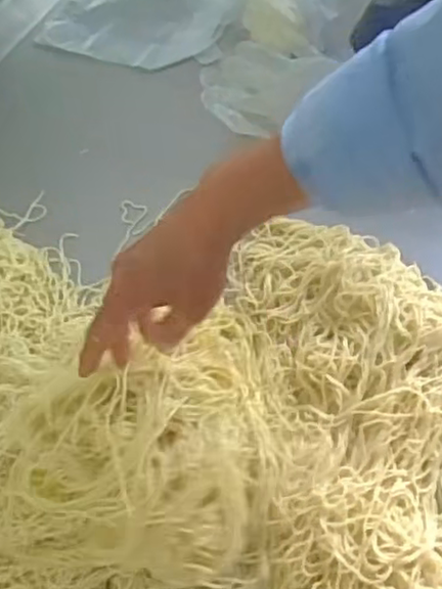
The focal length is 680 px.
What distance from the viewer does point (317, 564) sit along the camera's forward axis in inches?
19.32

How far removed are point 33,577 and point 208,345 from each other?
8.45 inches

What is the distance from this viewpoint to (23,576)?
512 millimetres

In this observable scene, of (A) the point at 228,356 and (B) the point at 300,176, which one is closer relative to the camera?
(B) the point at 300,176

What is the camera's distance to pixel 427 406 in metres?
0.544

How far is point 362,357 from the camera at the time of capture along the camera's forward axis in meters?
0.565

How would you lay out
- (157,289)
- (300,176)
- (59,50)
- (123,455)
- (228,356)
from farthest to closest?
(59,50)
(228,356)
(123,455)
(157,289)
(300,176)

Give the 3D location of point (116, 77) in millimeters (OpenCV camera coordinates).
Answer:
(-125, -262, 843)

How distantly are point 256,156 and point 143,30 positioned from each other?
1.783ft

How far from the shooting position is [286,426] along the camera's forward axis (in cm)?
54.9

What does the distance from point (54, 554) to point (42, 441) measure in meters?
0.083

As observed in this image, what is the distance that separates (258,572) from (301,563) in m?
0.035

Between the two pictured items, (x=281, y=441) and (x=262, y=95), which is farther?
(x=262, y=95)

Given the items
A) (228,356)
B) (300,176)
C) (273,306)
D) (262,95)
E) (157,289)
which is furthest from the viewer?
(262,95)

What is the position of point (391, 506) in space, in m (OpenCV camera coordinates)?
(0.129, 0.160, 0.504)

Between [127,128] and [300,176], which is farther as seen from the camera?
[127,128]

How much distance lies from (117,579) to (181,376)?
0.155m

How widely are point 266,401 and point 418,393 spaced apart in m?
0.126

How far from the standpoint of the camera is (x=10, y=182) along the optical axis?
2.460ft

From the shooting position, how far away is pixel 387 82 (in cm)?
36.8

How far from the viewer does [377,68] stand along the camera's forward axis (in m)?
0.370

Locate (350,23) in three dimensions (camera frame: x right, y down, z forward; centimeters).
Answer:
(16.2, -33.8, 84.3)

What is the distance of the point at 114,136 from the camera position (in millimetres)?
794
